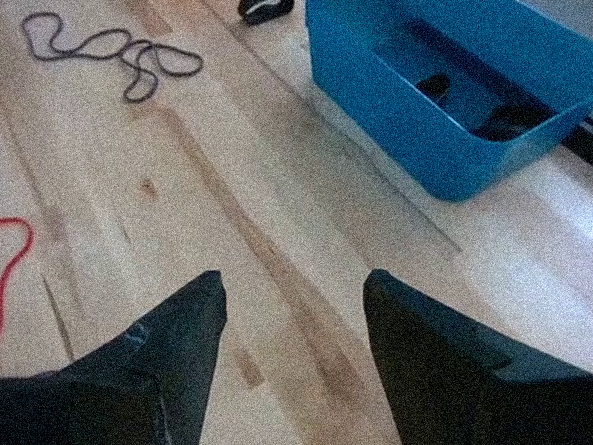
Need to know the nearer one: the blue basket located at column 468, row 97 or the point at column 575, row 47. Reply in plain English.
Of the two, the blue basket located at column 468, row 97 and the point at column 575, row 47, the one nearest the camera is the point at column 575, row 47.
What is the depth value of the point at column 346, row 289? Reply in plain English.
The point at column 346, row 289 appears at a camera distance of 24.9 cm.
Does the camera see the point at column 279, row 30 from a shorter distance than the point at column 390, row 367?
nope
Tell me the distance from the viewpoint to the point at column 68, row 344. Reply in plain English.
The point at column 68, row 344 appears at a camera distance of 22.2 cm.
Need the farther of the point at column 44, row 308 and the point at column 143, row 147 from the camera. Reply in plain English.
Comparing how far the point at column 44, row 308 and the point at column 143, row 147 are from the camera, the farther is the point at column 143, row 147.
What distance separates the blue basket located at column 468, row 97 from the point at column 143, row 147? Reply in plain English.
In the real scene, the blue basket located at column 468, row 97 and the point at column 143, row 147 are separated by 25.6 cm, point to point.
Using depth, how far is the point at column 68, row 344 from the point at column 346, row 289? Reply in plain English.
The distance separating the point at column 68, row 344 and the point at column 346, row 289 is roughly 16.1 cm.
